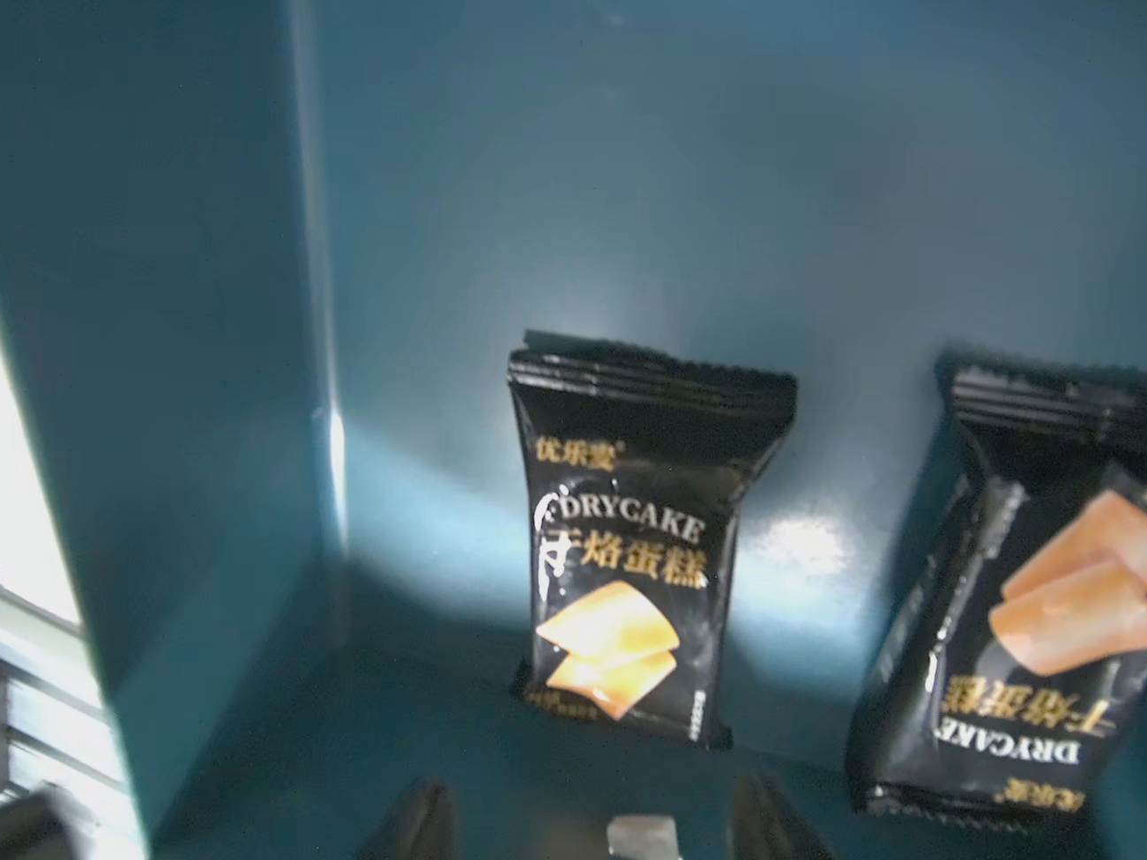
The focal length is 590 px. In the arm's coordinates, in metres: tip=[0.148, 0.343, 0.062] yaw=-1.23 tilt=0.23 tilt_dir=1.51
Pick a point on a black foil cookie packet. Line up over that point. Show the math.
Black foil cookie packet: pixel (633, 545)
Where the gripper would land: (654, 633)
Gap right in the image ≈ -0.005 m
Gap up in the image ≈ 0.020 m
Image right, in the arm's axes = (cos(yaw), sin(yaw)) = (cos(-1.23), sin(-1.23)) = (0.334, -0.942)
Image up, in the arm's axes = (-sin(yaw), cos(yaw)) = (0.942, 0.334)
Move = gap right · image right + gap up · image up = -0.005 · (0.334, -0.942) + 0.020 · (0.942, 0.334) = (0.017, 0.011) m
New position = tip + move = (0.148, 0.343) + (0.017, 0.011) = (0.165, 0.354) m
Distance to move = √(0.017² + 0.011²) = 0.02025 m
Lined up to begin with (within 0.02 m)? 0.02025 ≥ 0.02, so no
